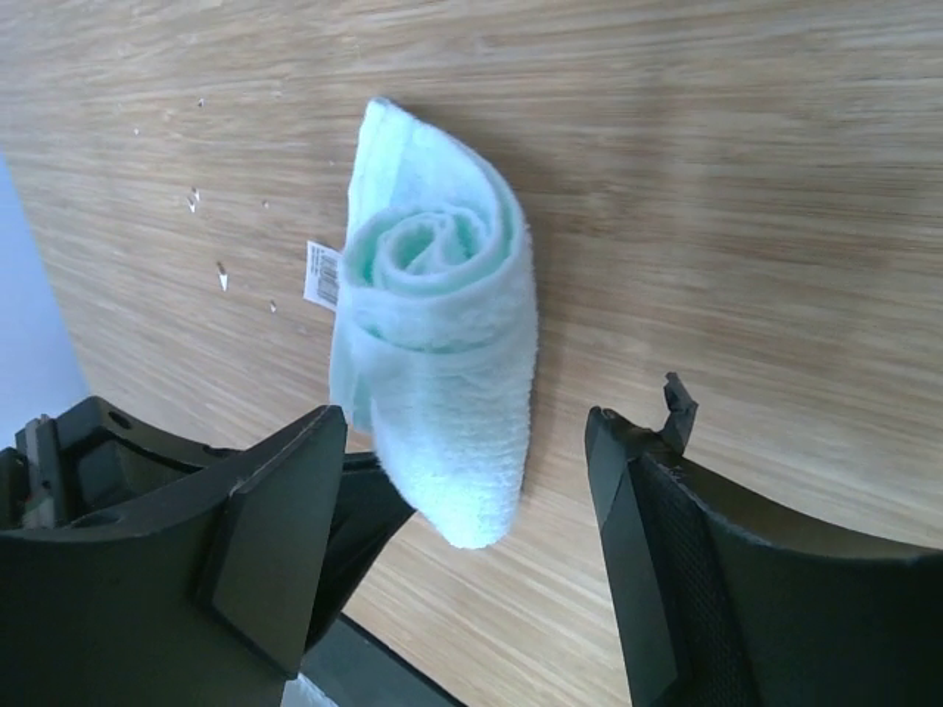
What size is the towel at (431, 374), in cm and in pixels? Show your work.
Physical size ≈ 12.5 cm
Endpoints: (419, 511), (453, 137)
Apparent size = √((453 - 419)² + (511 - 137)²) = 376 px
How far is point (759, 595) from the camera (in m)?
0.062
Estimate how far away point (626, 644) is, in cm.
11.5
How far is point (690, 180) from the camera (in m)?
0.146
